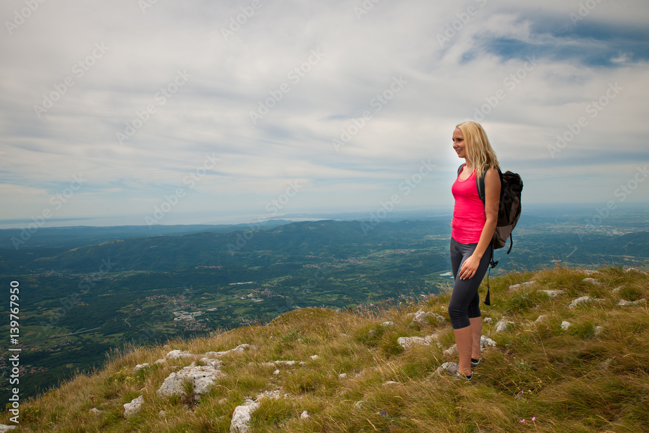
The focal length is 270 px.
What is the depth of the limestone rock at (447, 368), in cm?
381.1
